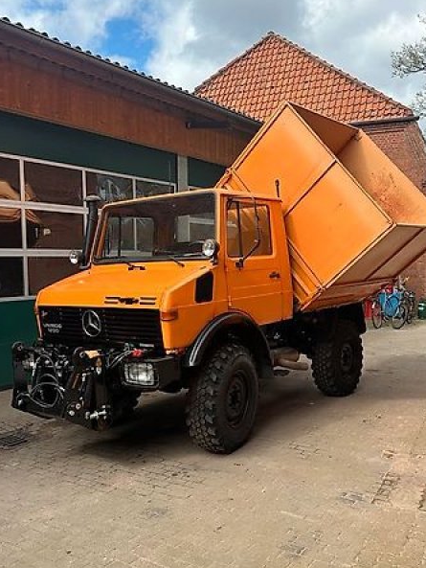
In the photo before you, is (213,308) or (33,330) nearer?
(213,308)

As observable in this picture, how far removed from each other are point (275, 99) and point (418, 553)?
15951 mm

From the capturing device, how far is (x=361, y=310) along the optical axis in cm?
766

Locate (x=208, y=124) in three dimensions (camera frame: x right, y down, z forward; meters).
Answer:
(-0.09, -3.09, 11.03)

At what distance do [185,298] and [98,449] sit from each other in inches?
68.4

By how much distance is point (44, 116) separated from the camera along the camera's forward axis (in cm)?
806

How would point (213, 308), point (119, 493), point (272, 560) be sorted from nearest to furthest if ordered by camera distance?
point (272, 560)
point (119, 493)
point (213, 308)

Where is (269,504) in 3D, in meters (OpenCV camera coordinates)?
(0.40, 1.55, 3.92)

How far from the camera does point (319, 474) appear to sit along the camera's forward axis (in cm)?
447

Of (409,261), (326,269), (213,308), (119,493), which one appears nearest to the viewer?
(119,493)

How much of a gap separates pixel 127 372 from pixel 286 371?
237cm

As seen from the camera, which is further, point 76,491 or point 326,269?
point 326,269

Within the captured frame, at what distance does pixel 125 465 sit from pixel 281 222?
2.89 meters

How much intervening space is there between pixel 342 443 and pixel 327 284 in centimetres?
161

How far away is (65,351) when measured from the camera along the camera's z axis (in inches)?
196

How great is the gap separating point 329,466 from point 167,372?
1579 mm

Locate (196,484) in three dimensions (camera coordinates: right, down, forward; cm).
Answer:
(-13, 154, 430)

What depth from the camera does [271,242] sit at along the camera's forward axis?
5.79 m

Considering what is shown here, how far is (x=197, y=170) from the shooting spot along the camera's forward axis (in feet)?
38.2

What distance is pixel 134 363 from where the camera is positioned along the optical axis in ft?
14.7

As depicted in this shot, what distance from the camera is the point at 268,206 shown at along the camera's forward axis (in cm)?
578

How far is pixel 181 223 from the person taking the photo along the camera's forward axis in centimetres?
540

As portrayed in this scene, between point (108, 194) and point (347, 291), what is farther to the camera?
point (108, 194)
